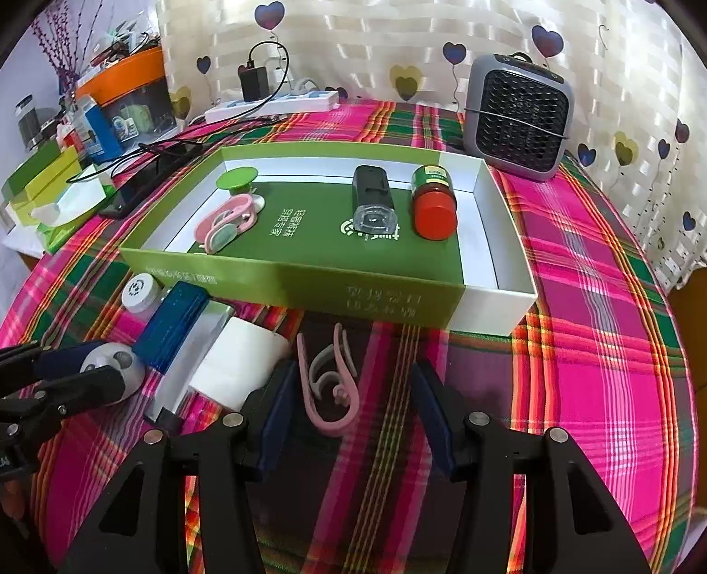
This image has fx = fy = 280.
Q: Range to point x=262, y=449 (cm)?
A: 6.3 cm, roughly.
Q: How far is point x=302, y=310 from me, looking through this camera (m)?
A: Approximately 0.144 m.
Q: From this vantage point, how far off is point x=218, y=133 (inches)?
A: About 14.3 in from the camera.
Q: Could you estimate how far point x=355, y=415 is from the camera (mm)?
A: That's 109 mm.
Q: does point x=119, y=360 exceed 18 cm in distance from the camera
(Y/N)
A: N
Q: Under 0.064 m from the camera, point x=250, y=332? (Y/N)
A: N
